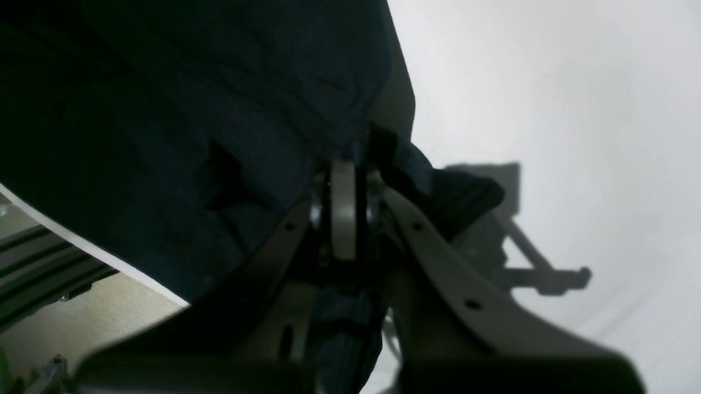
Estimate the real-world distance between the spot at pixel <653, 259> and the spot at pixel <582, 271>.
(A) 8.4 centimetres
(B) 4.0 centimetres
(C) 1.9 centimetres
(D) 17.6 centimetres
(B) 4.0 centimetres
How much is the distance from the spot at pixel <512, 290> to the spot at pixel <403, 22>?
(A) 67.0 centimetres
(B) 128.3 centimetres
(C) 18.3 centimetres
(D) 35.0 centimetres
(C) 18.3 centimetres
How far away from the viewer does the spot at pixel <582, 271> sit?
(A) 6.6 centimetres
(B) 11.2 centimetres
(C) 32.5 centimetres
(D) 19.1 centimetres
(D) 19.1 centimetres
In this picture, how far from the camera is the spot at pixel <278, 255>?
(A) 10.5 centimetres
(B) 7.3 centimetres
(B) 7.3 centimetres
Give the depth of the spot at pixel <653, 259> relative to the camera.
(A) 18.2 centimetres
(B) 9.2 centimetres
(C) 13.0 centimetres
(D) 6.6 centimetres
(A) 18.2 centimetres
